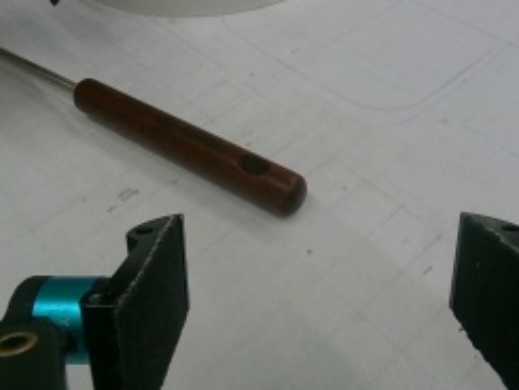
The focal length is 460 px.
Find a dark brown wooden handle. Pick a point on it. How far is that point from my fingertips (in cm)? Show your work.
Where the fingertips would meet: at (309, 255), depth ≈ 11.2 cm
Dark brown wooden handle: at (255, 179), depth ≈ 18.2 cm
Forward = object depth - fingertip depth = 18.2 - 11.2 = 7.0 cm
Right of the fingertips ≈ -1.6 cm
Down from the fingertips ≈ -2.6 cm
Straight-line distance = √(forward² + right² + down²) = √(7.0² + (-1.6)² + (-2.6)²) = 7.6 cm
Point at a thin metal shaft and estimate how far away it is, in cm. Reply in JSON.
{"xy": [28, 64], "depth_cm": 25.0}
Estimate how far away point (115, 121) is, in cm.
21.3
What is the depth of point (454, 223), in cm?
18.1
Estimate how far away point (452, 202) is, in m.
0.188
